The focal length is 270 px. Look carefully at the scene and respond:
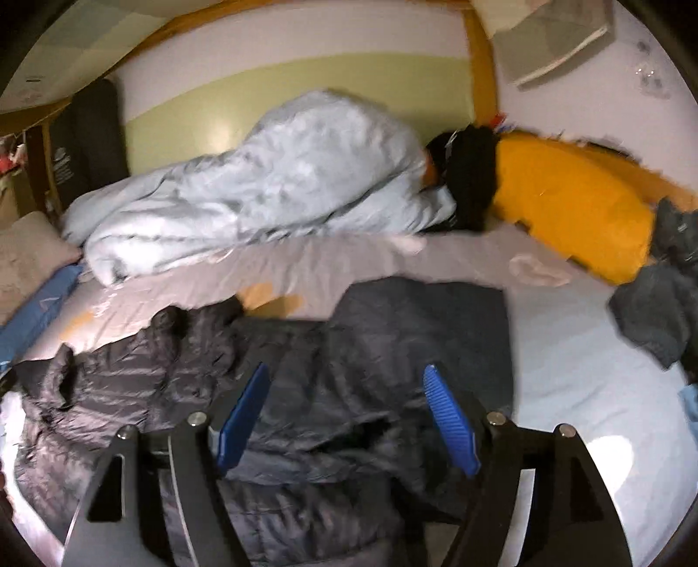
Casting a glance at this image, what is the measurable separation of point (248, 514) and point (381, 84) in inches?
45.21

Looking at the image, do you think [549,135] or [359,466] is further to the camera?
[549,135]

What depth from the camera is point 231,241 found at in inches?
24.15

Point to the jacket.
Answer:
(340, 357)

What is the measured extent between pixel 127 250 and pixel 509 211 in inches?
41.75

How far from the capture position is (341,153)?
53.5 cm

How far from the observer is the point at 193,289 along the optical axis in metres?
0.513

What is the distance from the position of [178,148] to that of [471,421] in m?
1.165

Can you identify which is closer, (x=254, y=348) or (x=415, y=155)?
(x=254, y=348)

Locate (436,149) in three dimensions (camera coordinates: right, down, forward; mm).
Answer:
(302, -491, 774)

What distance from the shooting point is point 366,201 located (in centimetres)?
58.7

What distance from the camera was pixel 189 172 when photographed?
0.655 m

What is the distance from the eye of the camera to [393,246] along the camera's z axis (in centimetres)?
54.4

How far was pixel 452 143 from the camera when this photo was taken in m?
0.707

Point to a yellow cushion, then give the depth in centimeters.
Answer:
(567,200), 40.0 centimeters

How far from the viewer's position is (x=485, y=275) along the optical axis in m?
0.428

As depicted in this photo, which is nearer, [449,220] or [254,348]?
[254,348]

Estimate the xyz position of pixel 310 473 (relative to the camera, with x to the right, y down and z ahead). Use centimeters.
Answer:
(-3.1, 15.2, 18.9)

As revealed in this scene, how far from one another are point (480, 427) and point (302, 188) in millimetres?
577
